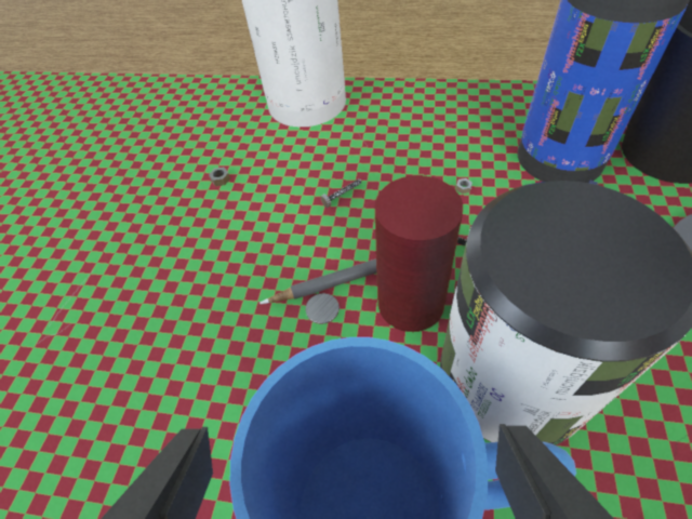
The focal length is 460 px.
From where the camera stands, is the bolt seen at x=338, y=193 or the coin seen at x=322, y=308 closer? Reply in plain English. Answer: That would be the coin.
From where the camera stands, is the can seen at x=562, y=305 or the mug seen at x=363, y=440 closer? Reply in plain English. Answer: That would be the can.
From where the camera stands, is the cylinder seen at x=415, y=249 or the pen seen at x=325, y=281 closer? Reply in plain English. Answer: That would be the cylinder.
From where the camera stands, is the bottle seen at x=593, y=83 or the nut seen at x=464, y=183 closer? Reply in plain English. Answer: That would be the bottle.
